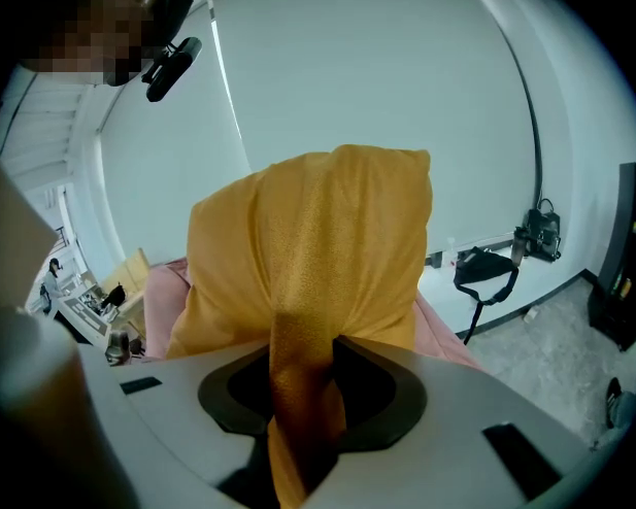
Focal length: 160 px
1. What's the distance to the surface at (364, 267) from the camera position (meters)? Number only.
0.104
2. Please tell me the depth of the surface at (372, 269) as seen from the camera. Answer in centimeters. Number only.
10.5
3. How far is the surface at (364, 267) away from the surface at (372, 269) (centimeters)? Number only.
0.6
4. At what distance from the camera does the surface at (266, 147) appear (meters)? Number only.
0.545
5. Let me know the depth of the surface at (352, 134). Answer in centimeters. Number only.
49.4
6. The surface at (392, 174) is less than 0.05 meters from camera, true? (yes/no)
No.
